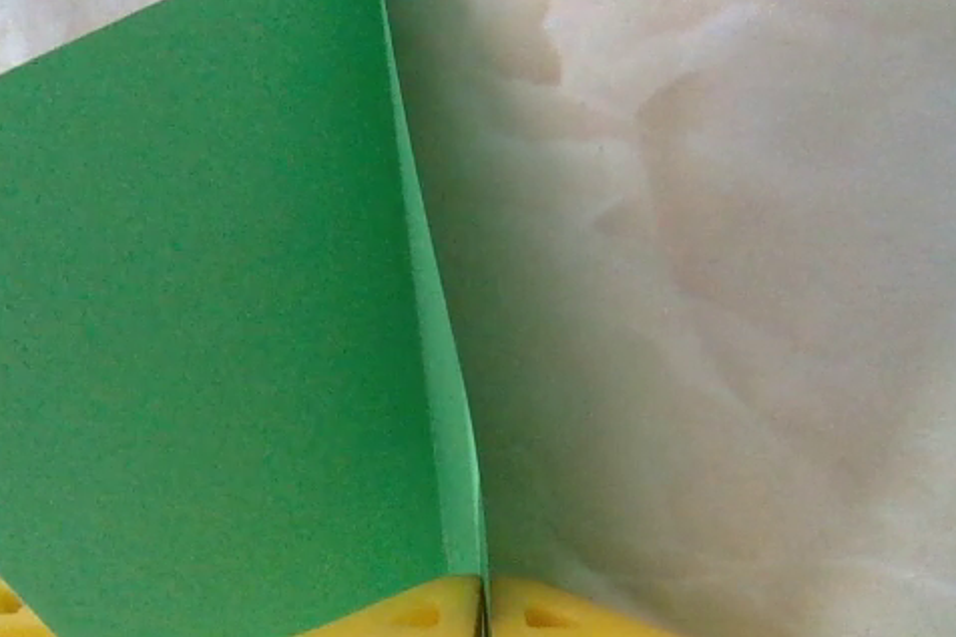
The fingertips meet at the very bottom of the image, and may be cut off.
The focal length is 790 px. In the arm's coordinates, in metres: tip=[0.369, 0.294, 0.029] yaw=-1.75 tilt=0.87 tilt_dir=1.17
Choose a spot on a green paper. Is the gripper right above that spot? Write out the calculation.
Green paper: at (143, 318)
Where the gripper would land: (580, 561)
Error right in the image: about -0.036 m
Error up in the image: about 0.033 m
Image right, in the arm's axes = (cos(yaw), sin(yaw)) = (cos(-1.75), sin(-1.75)) = (-0.178, -0.984)
Image up, in the arm's axes = (-sin(yaw), cos(yaw)) = (0.984, -0.178)
Move = error right * image right + error up * image up = -0.036 * (-0.178, -0.984) + 0.033 * (0.984, -0.178) = (0.039, 0.030) m
New position = tip + move = (0.369, 0.294) + (0.039, 0.030) = (0.408, 0.324) m
Distance to move = sqrt(0.039^2 + 0.030^2) = 0.049 m
Lined up (within 0.02 m)? 0.049 >= 0.02, so no
